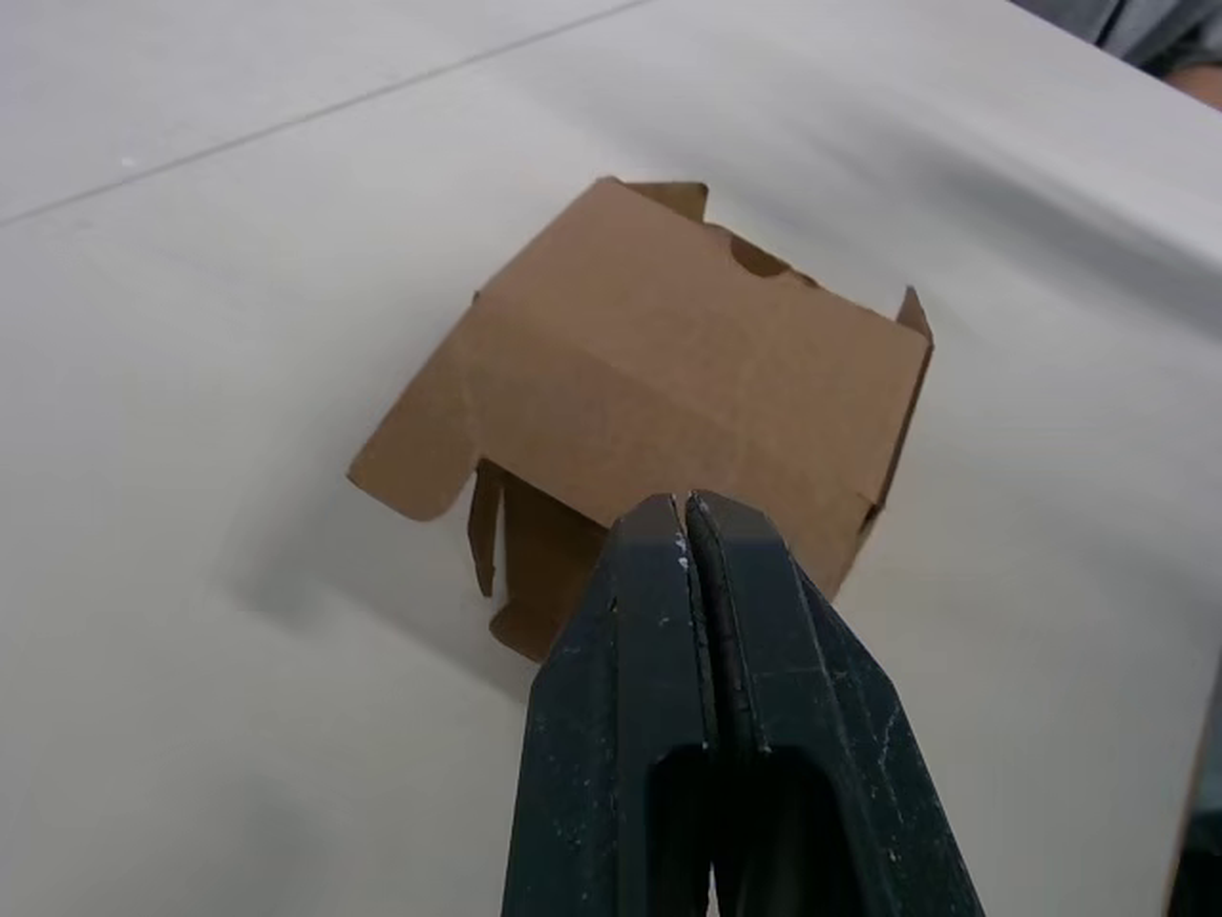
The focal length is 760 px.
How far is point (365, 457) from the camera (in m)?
0.155
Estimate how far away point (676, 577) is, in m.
0.071
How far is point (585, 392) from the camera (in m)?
0.151
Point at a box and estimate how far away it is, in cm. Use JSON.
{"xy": [642, 354], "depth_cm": 16.4}
